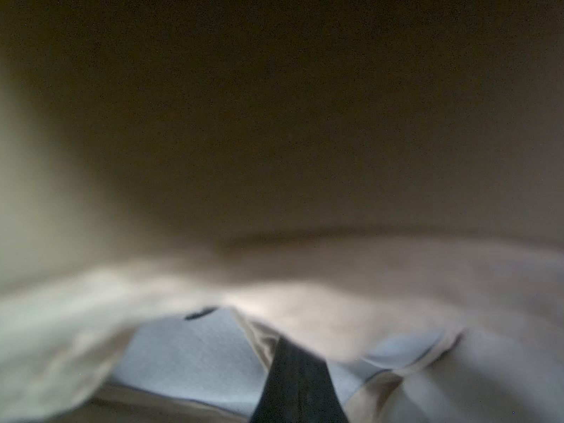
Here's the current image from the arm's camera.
Input: What's the depth of the surface at (279, 395) in this frame?
Output: Approx. 6 centimeters.
Input: What's the distance to the surface at (303, 409) from the camera position?
Output: Approx. 6 centimeters.
Input: From this vantage point, how far off is the surface at (312, 365)?
Output: Approx. 7 centimeters.
Input: From where the camera sits, does the surface at (289, 408) lie nearer than the surface at (301, 345)? (yes/no)
Output: Yes.
